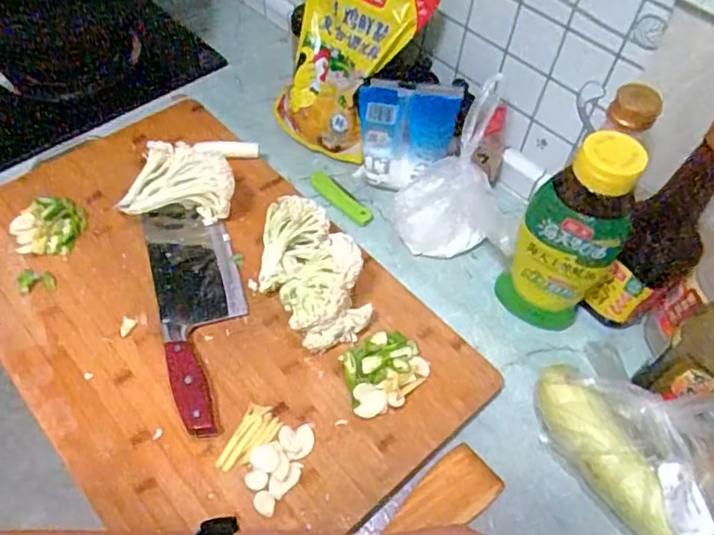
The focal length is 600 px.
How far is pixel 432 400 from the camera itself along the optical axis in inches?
22.88

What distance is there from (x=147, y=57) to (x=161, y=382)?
586 millimetres

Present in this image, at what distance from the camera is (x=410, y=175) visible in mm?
741

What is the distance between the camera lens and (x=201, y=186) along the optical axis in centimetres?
65.3

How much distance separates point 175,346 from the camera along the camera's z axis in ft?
1.922

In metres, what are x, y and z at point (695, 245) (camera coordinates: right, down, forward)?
(0.310, -0.020, 0.555)

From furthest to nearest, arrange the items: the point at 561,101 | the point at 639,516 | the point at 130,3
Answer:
the point at 130,3 > the point at 561,101 > the point at 639,516

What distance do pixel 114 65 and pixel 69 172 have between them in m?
0.300

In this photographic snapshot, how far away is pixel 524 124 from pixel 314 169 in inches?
10.69

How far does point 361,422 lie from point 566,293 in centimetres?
24.5

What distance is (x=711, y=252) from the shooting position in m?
0.559

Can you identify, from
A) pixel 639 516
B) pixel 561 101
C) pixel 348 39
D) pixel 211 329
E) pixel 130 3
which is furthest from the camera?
pixel 130 3

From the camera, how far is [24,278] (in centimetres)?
63.1

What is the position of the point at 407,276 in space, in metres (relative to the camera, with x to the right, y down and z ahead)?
(0.059, 0.011, 0.702)

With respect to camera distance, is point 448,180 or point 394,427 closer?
point 394,427

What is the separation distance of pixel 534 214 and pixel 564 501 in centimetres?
26.8

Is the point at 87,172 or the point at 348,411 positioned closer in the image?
the point at 348,411

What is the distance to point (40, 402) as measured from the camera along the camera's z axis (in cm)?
55.6

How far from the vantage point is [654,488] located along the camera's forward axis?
0.509 meters

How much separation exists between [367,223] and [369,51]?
206mm

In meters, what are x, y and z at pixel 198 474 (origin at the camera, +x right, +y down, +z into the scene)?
(-0.141, 0.183, 0.527)

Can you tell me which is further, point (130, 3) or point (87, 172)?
point (130, 3)

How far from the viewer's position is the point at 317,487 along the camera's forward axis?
52.8cm
